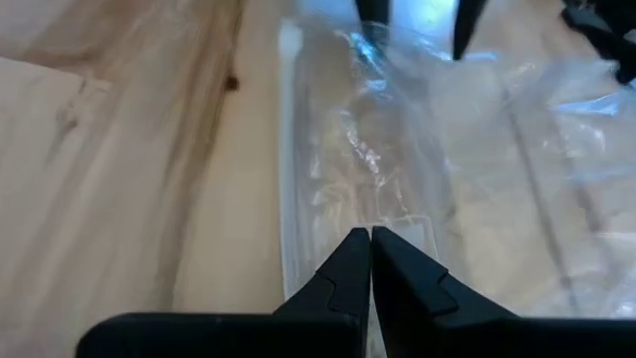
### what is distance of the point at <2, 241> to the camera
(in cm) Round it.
about 9 cm

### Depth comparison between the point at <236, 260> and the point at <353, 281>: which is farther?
the point at <236, 260>

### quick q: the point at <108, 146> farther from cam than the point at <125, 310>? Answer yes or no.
yes

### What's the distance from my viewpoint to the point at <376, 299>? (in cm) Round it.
about 9 cm

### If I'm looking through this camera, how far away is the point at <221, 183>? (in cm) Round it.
about 11 cm

